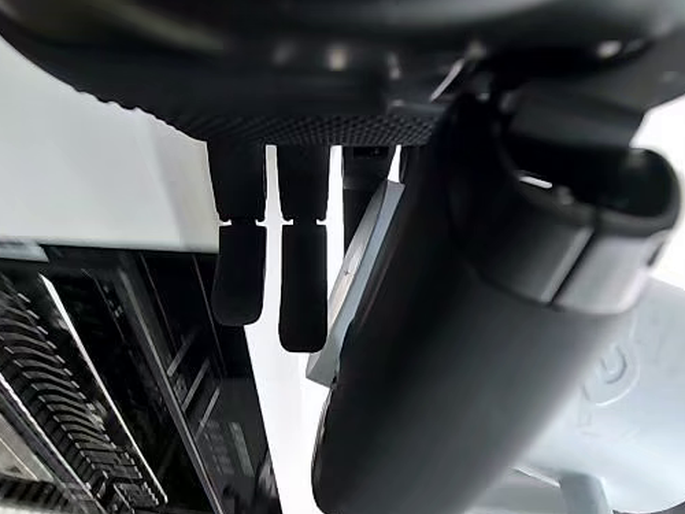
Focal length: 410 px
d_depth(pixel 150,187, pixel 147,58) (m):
0.215
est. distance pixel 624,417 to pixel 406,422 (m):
0.091
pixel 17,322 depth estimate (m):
0.377
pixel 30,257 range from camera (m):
0.319
